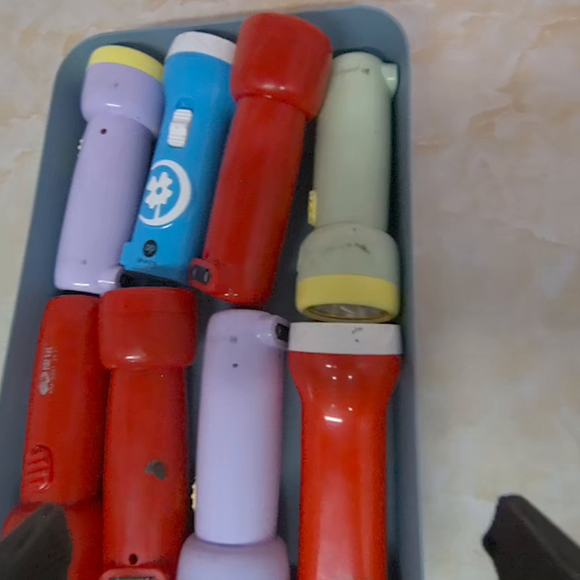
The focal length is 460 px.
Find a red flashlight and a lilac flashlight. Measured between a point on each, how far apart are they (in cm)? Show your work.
Red flashlight: pixel (281, 56), depth ≈ 20.8 cm
Lilac flashlight: pixel (122, 99), depth ≈ 22.9 cm
Difference in the image plane ≈ 8.0 cm
Depth difference = 22.9 - 20.8 = 2.1 cm
Distance = √(difference in the image plane² + depth difference²) = √(8.0² + 2.1²) = 8.3 cm
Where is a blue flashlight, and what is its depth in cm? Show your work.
Position in the image: (163, 247)
Edges: (156, 277), (211, 35)
Size in the image = √((211 - 156)² + (277 - 35)²) = 248 px
True size ≈ 11.2 cm
Distance from the camera = focal length · true size / size in the image = 460 · 11.2 / 248 = 20.8 cm
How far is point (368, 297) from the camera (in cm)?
18.3
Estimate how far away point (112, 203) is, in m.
0.226
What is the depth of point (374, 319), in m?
0.191
